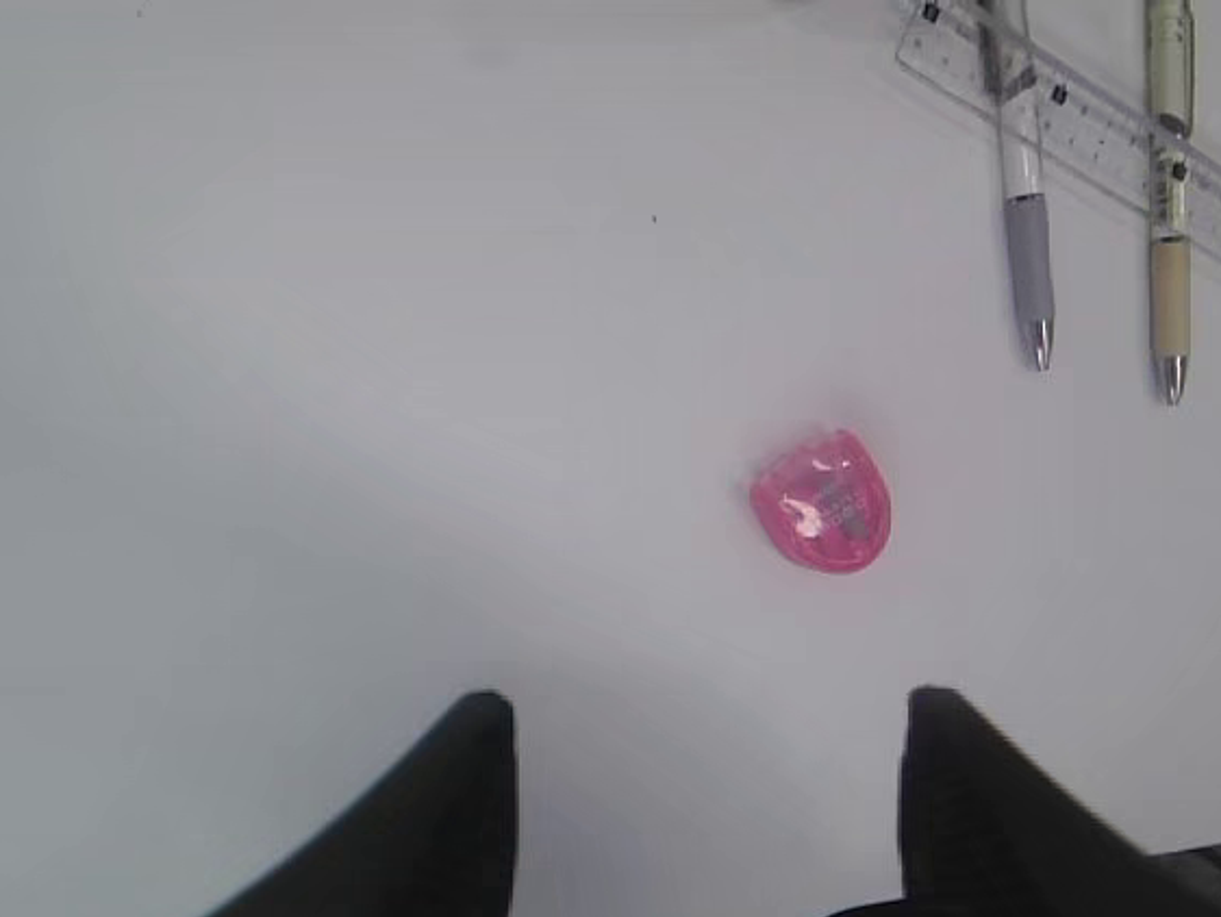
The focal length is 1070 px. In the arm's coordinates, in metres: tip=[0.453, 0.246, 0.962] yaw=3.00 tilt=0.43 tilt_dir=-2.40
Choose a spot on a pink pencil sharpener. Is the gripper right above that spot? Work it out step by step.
Pink pencil sharpener: at (822, 503)
Going straight down, the gripper lands at: (514, 571)
Gap right in the image ≈ 0.090 m
Gap up in the image ≈ 0.020 m
Image right, in the arm's axes = (cos(yaw), sin(yaw)) = (cos(3.00), sin(3.00)) = (-0.990, 0.141)
Image up, in the arm's axes = (-sin(yaw), cos(yaw)) = (-0.141, -0.990)
Move = gap right · image right + gap up · image up = 0.090 · (-0.990, 0.141) + 0.020 · (-0.141, -0.990) = (-0.092, -0.007) m
Goal = tip + move = (0.453, 0.246) + (-0.092, -0.007) = (0.361, 0.239) m
Length of the move = √((-0.092)² + (-0.007)²) = 0.092 m
Lined up (within 0.02 m)? 0.092 ≥ 0.02, so no
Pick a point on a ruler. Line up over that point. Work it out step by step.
Ruler: at (1104, 133)
Going straight down, the gripper lands at: (514, 571)
Gap right in the image ≈ 0.192 m
Gap up in the image ≈ 0.140 m
Image right, in the arm's axes = (cos(yaw), sin(yaw)) = (cos(3.00), sin(3.00)) = (-0.990, 0.141)
Image up, in the arm's axes = (-sin(yaw), cos(yaw)) = (-0.141, -0.990)
Move = gap right · image right + gap up · image up = 0.192 · (-0.990, 0.141) + 0.140 · (-0.141, -0.990) = (-0.210, -0.112) m
Goal = tip + move = (0.453, 0.246) + (-0.210, -0.112) = (0.243, 0.134) m
Length of the move = √((-0.210)² + (-0.112)²) = 0.238 m
Lined up before the move (within 0.02 m)? 0.238 ≥ 0.02, so no
